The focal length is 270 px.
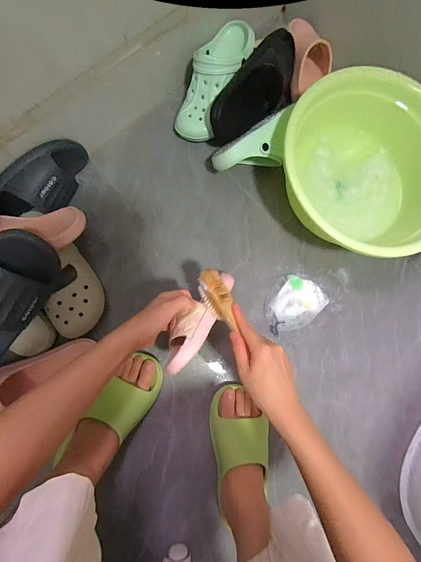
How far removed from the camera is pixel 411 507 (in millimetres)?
566

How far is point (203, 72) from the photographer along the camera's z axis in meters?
0.54

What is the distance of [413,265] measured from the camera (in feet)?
2.14

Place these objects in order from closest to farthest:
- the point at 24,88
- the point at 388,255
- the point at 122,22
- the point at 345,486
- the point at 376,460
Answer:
the point at 345,486, the point at 24,88, the point at 122,22, the point at 388,255, the point at 376,460

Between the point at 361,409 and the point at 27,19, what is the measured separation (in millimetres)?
850

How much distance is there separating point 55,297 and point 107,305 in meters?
0.10

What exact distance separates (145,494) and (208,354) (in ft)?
0.93

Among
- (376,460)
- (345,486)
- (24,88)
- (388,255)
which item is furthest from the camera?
(376,460)

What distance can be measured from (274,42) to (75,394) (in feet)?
2.31

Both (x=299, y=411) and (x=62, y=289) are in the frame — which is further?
(x=62, y=289)

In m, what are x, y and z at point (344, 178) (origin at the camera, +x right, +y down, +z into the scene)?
(0.307, -0.235, 0.630)

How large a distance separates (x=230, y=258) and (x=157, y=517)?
1.716ft

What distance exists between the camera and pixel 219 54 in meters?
0.57

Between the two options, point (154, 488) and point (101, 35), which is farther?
point (154, 488)

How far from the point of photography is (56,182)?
1.619 ft

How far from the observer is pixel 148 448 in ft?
1.74

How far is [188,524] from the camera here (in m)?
0.53

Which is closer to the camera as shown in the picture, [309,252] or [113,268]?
[113,268]

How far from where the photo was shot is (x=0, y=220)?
0.47 meters

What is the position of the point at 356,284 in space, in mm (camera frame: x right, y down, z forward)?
(334, 9, 626)

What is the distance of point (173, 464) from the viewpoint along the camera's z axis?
1.754 feet

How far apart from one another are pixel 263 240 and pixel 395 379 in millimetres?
424

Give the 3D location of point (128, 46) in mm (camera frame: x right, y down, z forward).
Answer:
(-133, -383, 448)
